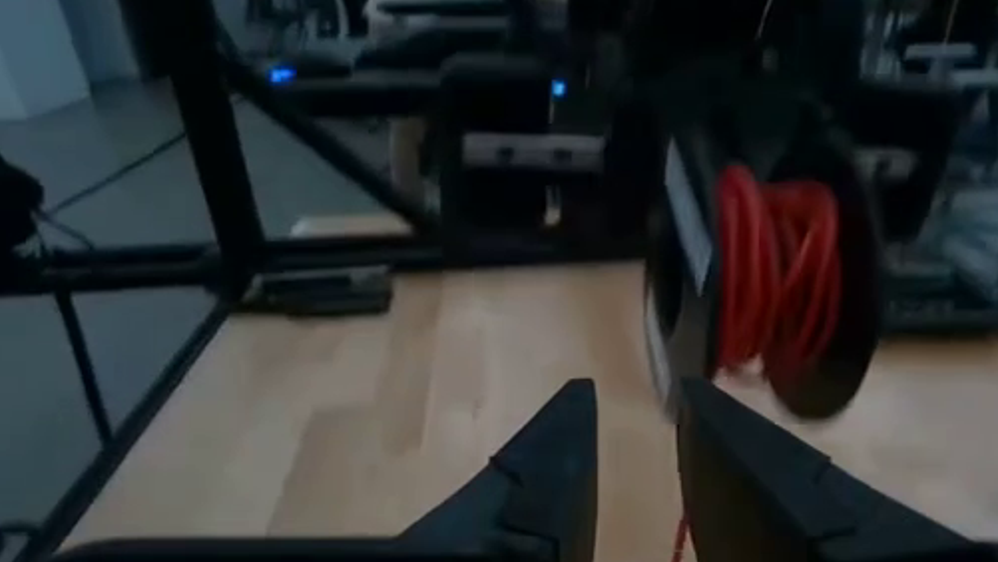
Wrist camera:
The coil @ [775, 268] lies to the gripper's right.
Relative to the camera, the coil @ [775, 268] sits at a depth of 6.4 inches.
